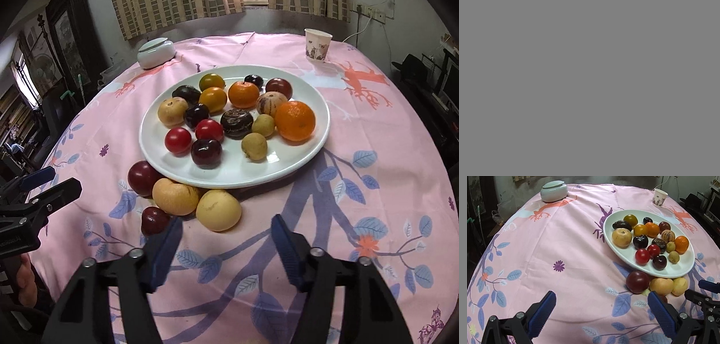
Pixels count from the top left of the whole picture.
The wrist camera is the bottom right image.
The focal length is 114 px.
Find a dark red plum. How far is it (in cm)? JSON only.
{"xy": [637, 282], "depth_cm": 17.5}
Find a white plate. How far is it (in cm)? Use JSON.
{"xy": [683, 269], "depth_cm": 21.4}
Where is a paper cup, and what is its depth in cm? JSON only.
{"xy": [660, 197], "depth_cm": 42.5}
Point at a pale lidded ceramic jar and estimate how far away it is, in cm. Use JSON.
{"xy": [554, 191], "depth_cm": 41.2}
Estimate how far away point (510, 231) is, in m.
0.289
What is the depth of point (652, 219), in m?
0.338
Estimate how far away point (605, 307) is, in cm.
17.5
